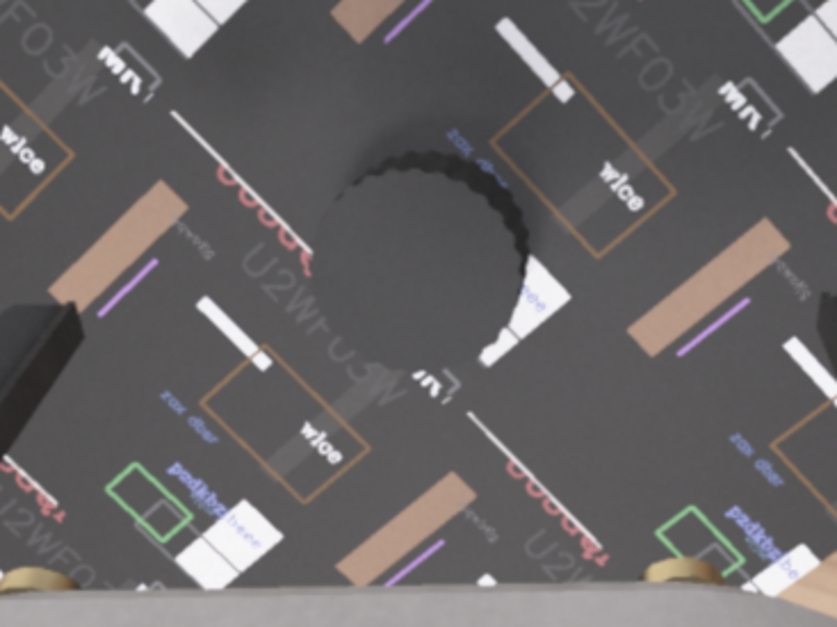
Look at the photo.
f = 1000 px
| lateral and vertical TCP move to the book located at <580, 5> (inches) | right by 0.6, up by 0.8 |
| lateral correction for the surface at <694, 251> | right |
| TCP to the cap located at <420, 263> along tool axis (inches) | 1.0 |
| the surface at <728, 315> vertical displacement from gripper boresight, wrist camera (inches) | down by 0.8 |
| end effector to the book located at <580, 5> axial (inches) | 1.6 |
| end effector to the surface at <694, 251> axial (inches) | 1.3 |
